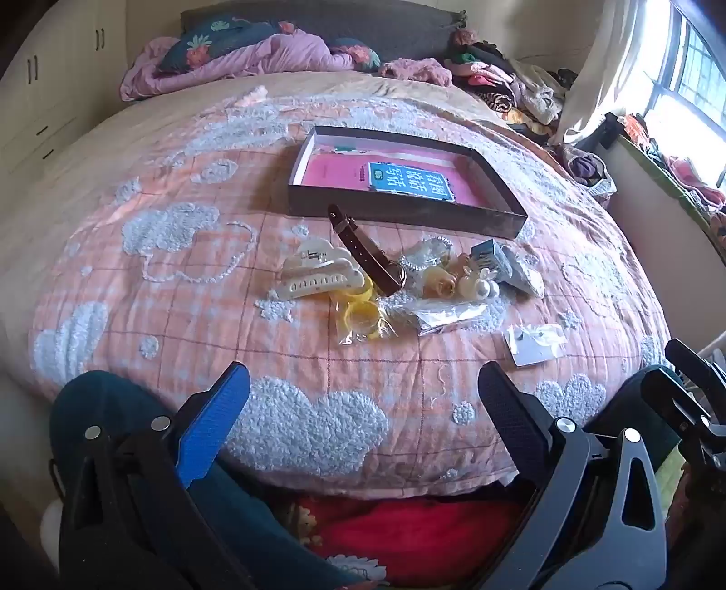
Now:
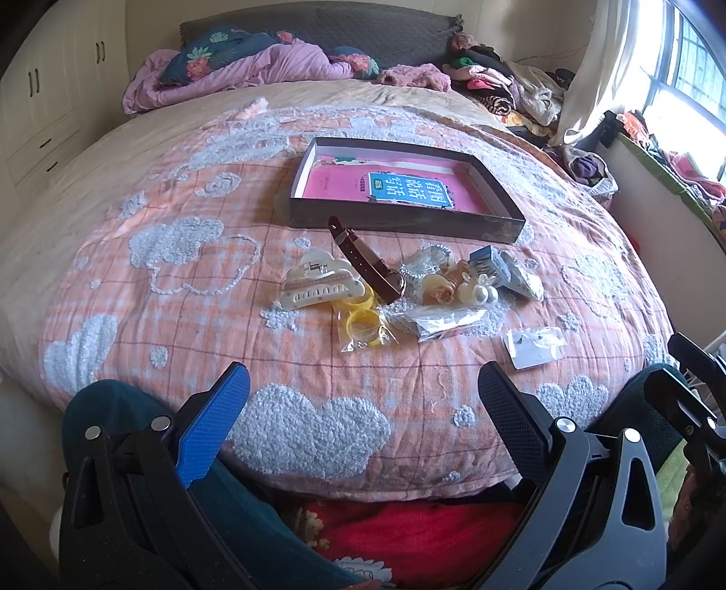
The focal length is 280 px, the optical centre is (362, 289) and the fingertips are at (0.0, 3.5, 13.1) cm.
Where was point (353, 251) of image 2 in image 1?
[353, 241]
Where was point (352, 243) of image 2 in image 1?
[352, 232]
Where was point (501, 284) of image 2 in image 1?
[502, 279]
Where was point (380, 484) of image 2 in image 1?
[376, 481]
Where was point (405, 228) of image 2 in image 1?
[406, 219]
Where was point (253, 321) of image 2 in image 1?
[248, 311]
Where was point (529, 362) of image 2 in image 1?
[529, 359]
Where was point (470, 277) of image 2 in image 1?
[472, 271]
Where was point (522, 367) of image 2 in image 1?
[522, 364]
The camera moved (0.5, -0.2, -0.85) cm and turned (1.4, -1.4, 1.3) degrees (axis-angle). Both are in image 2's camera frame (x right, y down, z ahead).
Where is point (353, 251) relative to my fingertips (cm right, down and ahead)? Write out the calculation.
In image 1: (353, 241)
Lens distortion: small
With the camera's turn undone = (353, 241) rotated by (-1.4, 1.4, -1.3) degrees = (359, 248)
Disparity in x = 359 - 353 = 6 px, too small to triangulate
Depth by eye ≈ 25.2 cm
Right of the camera = (x - centre x) * depth / focal length = (353 - 362) * 25.2 / 280 = -0.8 cm
Down from the camera = (y - centre y) * depth / focal length = (251 - 289) * 25.2 / 280 = -3.4 cm
Offset = (right, down, depth) - fingertips = (-0.8, -3.4, 25.2) - (0.0, 3.5, 13.1) = (-0.8, -6.9, 12.1) cm
Between the fingers? no
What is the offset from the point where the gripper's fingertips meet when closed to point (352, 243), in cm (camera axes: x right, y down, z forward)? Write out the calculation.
In image 1: (352, 232)
Lens distortion: small
With the camera's turn undone = (352, 232) rotated by (-1.4, 1.4, -1.3) degrees = (358, 239)
Disparity in x = 358 - 352 = 6 px, too small to triangulate
Depth by eye ≈ 25.2 cm
Right of the camera = (x - centre x) * depth / focal length = (352 - 362) * 25.2 / 280 = -0.9 cm
Down from the camera = (y - centre y) * depth / focal length = (243 - 289) * 25.2 / 280 = -4.1 cm
Offset = (right, down, depth) - fingertips = (-0.9, -4.1, 25.2) - (0.0, 3.5, 13.1) = (-0.9, -7.6, 12.1) cm
Between the fingers? no
